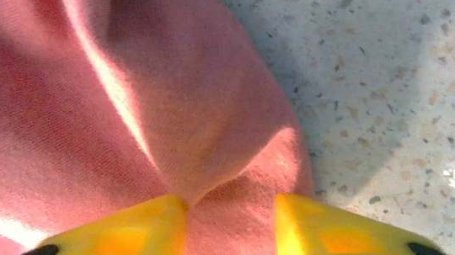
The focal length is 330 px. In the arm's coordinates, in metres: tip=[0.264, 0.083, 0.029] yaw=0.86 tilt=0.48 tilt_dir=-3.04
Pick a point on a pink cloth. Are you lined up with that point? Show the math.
Pink cloth: pixel (112, 90)
Spot straight below the gripper: (238, 198)
Error right in the picture ~ -0.024 m
Error up in the picture ~ 0.037 m
Picture right, in the arm's axes = (cos(yaw), sin(yaw)) = (cos(0.86), sin(0.86)) = (0.652, 0.758)
Picture up, in the arm's axes = (-sin(yaw), cos(yaw)) = (-0.758, 0.652)
Move = error right * picture right + error up * picture up = -0.024 * (0.652, 0.758) + 0.037 * (-0.758, 0.652) = (-0.044, 0.006) m
Goal = tip + move = (0.264, 0.083) + (-0.044, 0.006) = (0.220, 0.089) m
Distance to move = sqrt((-0.044)**2 + 0.006**2) = 0.044 m
Lined up (within 0.02 m)? 0.044 >= 0.02, so no
